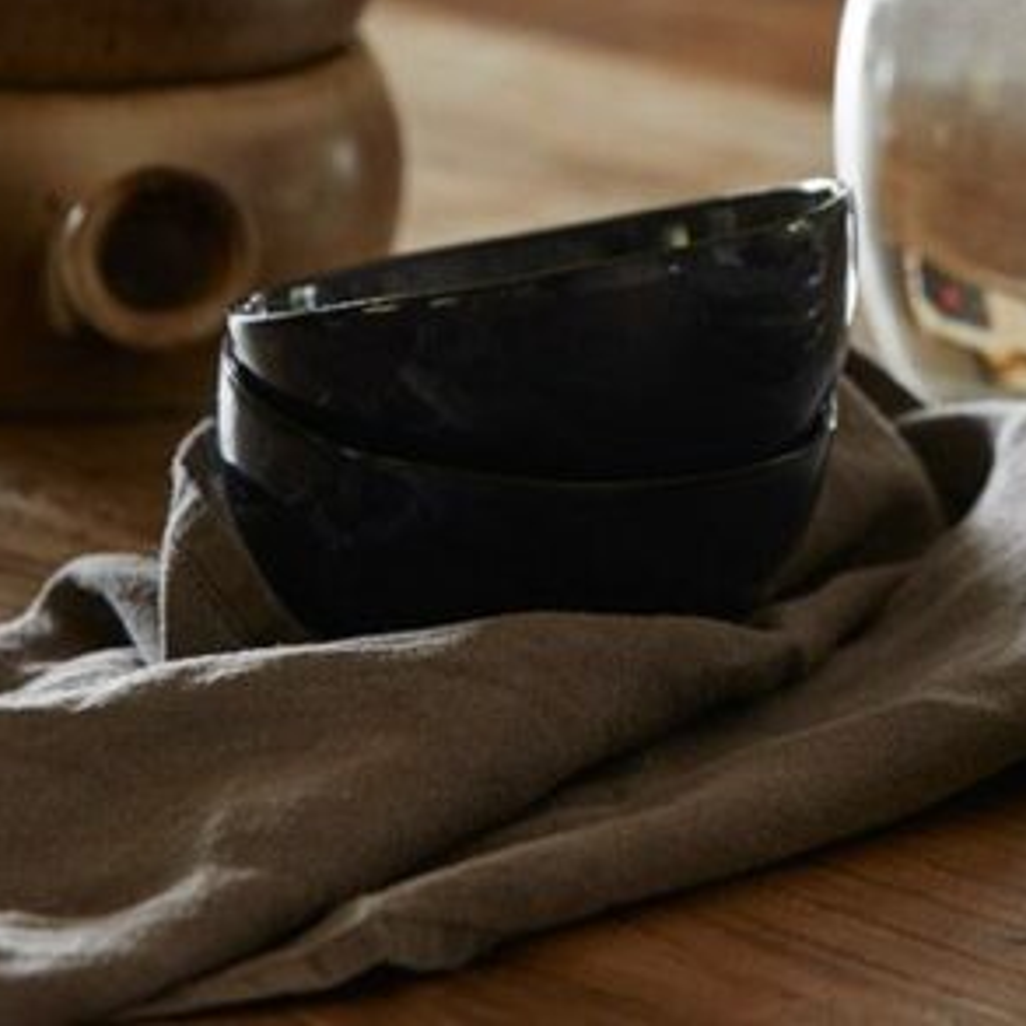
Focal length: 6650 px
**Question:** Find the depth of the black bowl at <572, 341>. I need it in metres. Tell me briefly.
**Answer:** Estimated at 1.21m.

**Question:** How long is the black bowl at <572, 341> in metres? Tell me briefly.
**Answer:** Somewhere around 0.11m.

